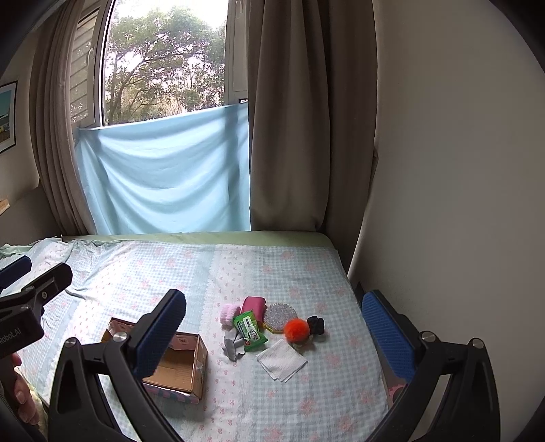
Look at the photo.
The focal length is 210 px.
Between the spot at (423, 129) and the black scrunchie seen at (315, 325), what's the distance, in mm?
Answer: 705 millimetres
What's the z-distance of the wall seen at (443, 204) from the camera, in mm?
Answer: 441 millimetres
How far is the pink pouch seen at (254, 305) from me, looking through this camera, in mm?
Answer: 647 millimetres
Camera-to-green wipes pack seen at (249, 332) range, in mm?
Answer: 559 millimetres
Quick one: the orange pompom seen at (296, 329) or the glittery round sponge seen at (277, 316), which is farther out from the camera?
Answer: the glittery round sponge
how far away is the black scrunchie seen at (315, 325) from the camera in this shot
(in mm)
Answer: 575 millimetres
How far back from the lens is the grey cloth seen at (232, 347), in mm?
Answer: 534 millimetres
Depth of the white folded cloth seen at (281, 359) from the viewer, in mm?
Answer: 519 millimetres
